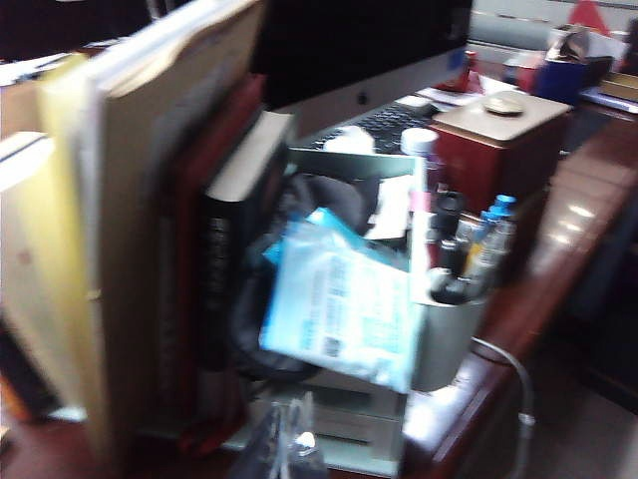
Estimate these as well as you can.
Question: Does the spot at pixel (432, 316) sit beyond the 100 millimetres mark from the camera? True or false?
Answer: true

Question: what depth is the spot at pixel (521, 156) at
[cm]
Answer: The camera is 49.6 centimetres from the spot at pixel (521, 156).

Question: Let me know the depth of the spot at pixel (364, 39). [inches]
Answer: Roughly 30.8 inches from the viewpoint.

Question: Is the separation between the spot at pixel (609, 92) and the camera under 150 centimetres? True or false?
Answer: true

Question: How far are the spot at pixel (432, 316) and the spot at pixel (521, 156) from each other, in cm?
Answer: 30.2 centimetres

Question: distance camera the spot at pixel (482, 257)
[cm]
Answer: Maybe 25.4 centimetres.

